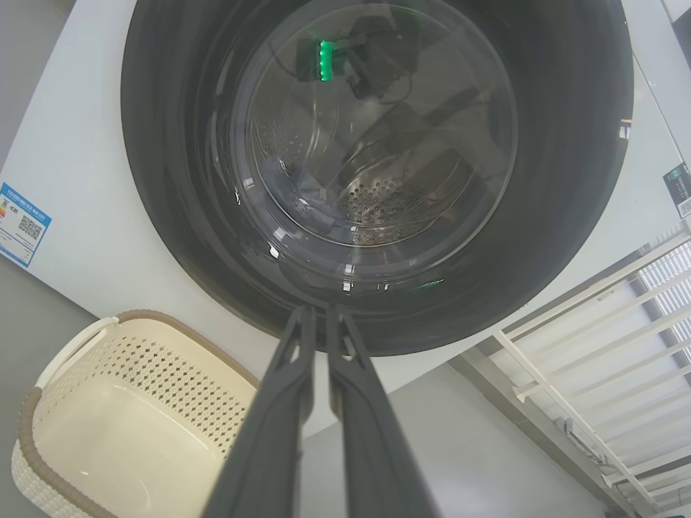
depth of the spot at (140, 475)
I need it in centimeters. about 42.9 cm
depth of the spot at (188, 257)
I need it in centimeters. about 40.0 cm
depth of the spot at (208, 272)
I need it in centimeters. about 40.7 cm
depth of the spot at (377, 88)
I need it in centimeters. about 34.9 cm
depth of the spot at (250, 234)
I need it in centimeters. about 40.5 cm
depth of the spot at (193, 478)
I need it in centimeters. about 47.4 cm
